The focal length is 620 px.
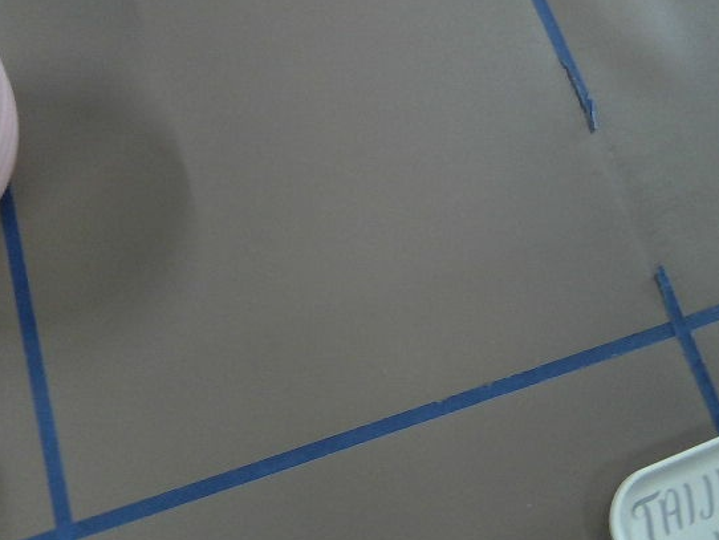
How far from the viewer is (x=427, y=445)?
1.247ft

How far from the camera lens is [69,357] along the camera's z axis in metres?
0.394

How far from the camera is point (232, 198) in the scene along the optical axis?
0.420 metres

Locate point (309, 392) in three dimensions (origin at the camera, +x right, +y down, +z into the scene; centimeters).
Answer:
(-3.1, 7.7, 38.8)

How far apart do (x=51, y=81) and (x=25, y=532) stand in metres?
0.297

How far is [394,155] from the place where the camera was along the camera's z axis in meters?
0.427

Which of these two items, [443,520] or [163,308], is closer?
[443,520]

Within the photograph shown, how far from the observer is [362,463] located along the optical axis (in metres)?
0.378

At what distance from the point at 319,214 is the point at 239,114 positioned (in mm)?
92

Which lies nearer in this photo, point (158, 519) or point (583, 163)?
point (158, 519)

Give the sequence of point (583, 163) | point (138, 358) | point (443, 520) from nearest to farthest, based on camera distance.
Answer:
1. point (443, 520)
2. point (138, 358)
3. point (583, 163)

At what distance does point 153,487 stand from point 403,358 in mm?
171

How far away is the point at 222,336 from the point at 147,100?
177 millimetres

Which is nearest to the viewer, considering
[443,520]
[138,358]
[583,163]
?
[443,520]

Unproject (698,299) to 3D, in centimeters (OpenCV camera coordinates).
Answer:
(22.5, 1.9, 40.3)

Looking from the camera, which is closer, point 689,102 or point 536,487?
point 536,487

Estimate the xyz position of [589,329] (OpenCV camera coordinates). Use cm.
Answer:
(15.0, 3.9, 39.8)

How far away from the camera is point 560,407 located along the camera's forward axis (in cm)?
38.6

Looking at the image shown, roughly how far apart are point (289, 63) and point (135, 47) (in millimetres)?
111

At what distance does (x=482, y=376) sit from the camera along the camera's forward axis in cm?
39.1

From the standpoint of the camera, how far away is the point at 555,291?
404 millimetres

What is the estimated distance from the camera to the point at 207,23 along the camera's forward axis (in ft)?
1.485

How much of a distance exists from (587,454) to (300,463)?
0.582ft
